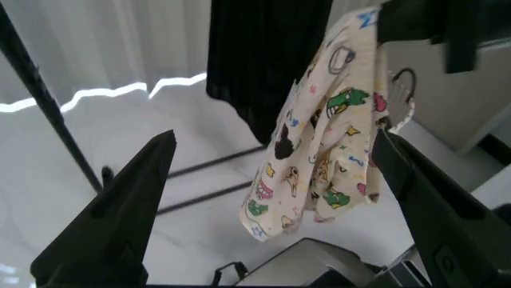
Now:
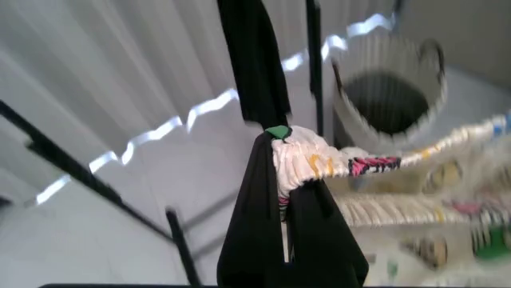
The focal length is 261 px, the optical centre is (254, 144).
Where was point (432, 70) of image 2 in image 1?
[402, 92]
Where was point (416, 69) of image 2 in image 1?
[387, 91]
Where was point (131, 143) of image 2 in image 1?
[79, 94]
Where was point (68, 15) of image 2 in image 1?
out of view
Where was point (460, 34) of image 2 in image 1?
[416, 84]
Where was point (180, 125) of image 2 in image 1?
[142, 90]
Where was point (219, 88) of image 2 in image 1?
[194, 65]
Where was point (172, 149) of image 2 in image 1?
[126, 110]
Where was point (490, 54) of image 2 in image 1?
[434, 107]
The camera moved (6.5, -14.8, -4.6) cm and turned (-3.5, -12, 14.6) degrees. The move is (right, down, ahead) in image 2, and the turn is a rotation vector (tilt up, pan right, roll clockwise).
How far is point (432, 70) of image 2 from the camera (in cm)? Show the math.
Same point in image 1: (402, 92)
Lens distortion: small
Without the rotation = (402, 92) rotated by (3.5, 12, -14.6) degrees = (464, 16)
Parallax in y = 16 − 70 = -54 px
Pixels from centre = 16 − 144 = -128 px
Depth = (focal length × move down − pixels from centre × move ahead) / parallax = (261 × (-14.8) − (-128) × (-4.6)) / (-54) = (-3862.8 − 588.8) / (-54) = -4451.6 / (-54) = 82.4 cm
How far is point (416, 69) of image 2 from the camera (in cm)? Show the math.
Same point in image 1: (387, 91)
Lens distortion: small
Without the rotation = (387, 91) rotated by (3.5, 12, -14.6) degrees = (444, 21)
Parallax in y = 21 − 69 = -48 px
Pixels from centre = 21 − 144 = -123 px
Depth = (focal length × move down − pixels from centre × move ahead) / parallax = (261 × (-14.8) − (-123) × (-4.6)) / (-48) = (-3862.8 − 565.8) / (-48) = -4428.6 / (-48) = 92.3 cm
